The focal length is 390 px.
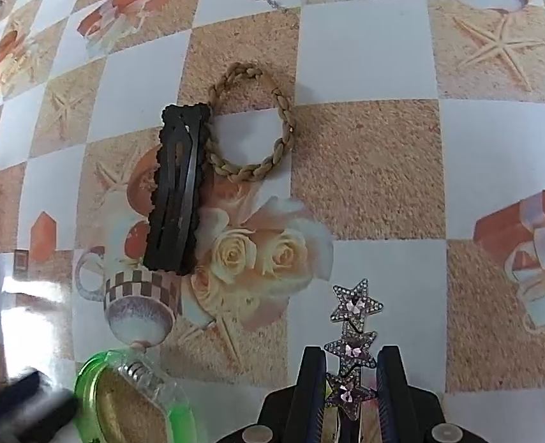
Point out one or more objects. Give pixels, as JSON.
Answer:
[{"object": "star-studded hair clip", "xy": [355, 311]}]

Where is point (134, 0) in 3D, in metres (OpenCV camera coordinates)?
(-0.105, -0.158, 0.239)

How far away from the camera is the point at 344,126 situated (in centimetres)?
17.1

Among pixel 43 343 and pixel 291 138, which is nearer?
pixel 291 138

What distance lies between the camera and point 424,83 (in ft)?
0.536

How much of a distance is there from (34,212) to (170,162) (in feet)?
0.398

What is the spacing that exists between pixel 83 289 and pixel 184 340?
0.074 meters

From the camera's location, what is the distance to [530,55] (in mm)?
149

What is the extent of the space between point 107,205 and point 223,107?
8.3 cm

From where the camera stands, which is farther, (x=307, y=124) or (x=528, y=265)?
(x=307, y=124)

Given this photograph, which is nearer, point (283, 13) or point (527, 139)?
point (527, 139)

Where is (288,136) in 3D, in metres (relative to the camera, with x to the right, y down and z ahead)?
(0.006, -0.038, 0.173)

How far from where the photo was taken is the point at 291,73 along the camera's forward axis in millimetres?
185

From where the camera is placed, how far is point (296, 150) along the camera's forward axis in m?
0.176

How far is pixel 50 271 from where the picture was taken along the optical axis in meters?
0.217

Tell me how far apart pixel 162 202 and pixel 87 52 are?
0.151 meters

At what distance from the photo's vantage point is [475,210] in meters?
0.147

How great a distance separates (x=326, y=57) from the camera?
181 millimetres
